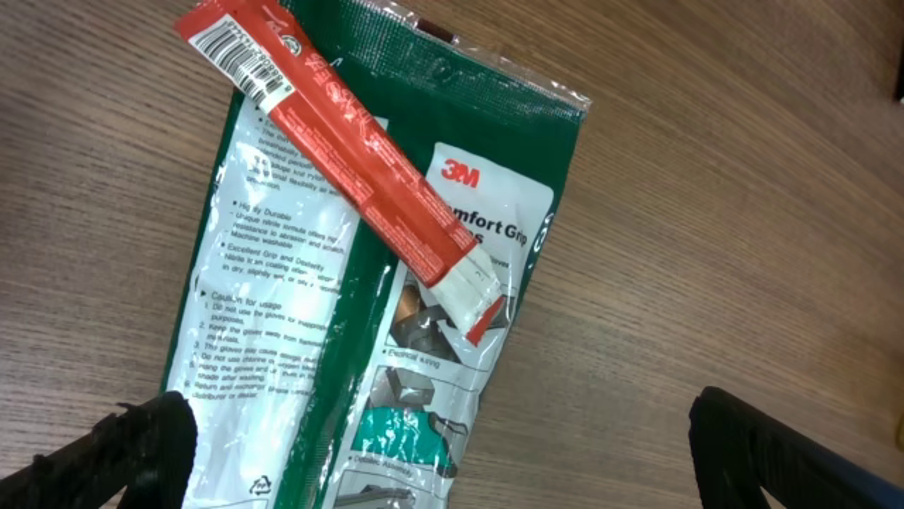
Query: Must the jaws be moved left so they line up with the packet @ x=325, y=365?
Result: Yes
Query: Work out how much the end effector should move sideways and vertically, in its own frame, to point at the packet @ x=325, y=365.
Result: Left by 4.9 centimetres, down by 4.5 centimetres
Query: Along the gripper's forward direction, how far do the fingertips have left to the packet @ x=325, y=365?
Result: Around 7.1 centimetres
